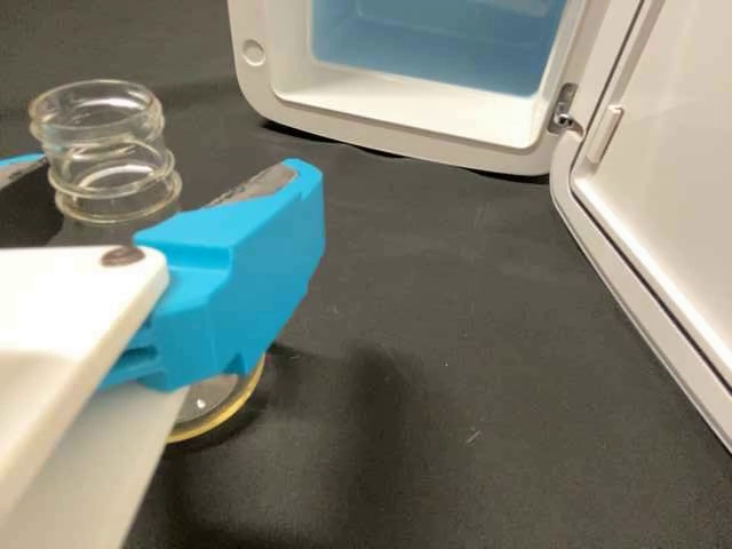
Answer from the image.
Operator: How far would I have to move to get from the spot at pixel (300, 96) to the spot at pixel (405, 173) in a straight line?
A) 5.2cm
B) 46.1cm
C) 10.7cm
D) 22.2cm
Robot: C)
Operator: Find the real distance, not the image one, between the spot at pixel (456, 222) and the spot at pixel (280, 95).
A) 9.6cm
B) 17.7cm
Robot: B)
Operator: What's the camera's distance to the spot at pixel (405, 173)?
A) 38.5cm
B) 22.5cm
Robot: A)
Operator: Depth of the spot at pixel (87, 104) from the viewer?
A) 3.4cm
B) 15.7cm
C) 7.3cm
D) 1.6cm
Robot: B)
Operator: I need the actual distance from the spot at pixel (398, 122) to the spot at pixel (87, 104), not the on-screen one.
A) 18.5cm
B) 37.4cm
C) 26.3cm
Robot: C)
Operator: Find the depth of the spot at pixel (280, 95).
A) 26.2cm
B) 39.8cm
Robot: B)
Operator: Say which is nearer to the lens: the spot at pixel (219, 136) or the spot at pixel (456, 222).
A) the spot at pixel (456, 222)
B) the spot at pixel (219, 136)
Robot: A)
